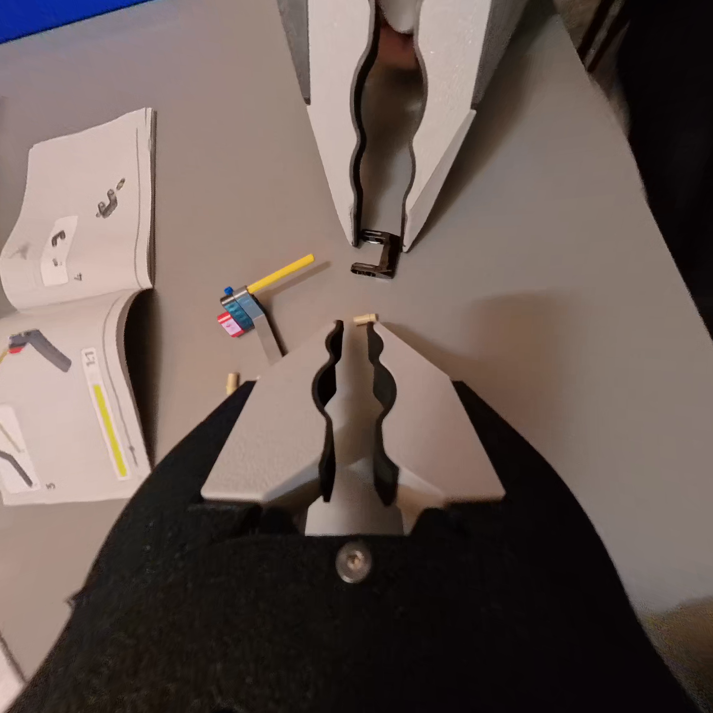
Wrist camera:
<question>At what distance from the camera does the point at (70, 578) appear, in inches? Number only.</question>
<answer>6.7</answer>
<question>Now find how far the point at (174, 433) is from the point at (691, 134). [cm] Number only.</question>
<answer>31.9</answer>
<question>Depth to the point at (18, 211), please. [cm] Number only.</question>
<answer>22.5</answer>
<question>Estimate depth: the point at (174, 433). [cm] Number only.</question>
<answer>17.5</answer>
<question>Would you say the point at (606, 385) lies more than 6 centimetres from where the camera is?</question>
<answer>yes</answer>
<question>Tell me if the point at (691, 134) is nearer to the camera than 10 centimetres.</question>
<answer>no</answer>
